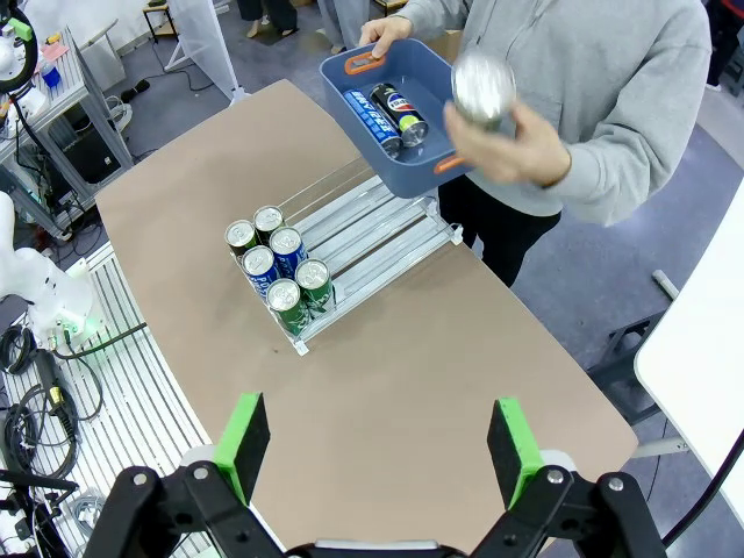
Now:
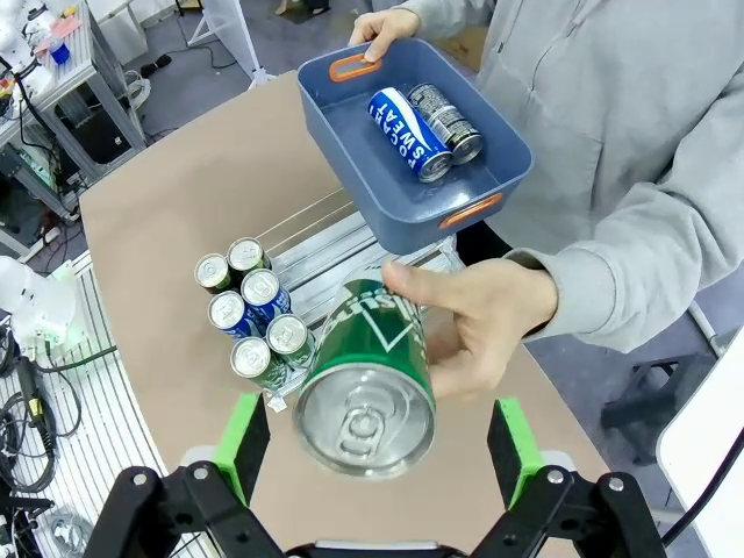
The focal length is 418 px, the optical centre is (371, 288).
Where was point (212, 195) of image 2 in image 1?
[224, 185]
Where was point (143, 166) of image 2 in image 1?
[156, 165]
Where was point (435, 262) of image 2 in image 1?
[422, 224]
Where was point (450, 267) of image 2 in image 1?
[436, 227]
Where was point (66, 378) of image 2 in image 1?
[86, 363]
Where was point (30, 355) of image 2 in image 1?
[50, 345]
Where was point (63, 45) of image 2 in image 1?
[54, 69]
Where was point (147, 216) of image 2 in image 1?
[164, 206]
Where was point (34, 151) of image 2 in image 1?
[25, 174]
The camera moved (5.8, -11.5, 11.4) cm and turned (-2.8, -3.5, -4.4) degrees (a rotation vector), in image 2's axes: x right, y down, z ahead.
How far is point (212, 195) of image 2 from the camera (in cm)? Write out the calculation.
In image 1: (224, 185)
Lens distortion: too large to triangulate
Estimated depth ≈ 76.3 cm
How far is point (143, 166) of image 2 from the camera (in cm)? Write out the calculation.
In image 1: (156, 165)
Lens distortion: too large to triangulate
Estimated depth ≈ 80.5 cm
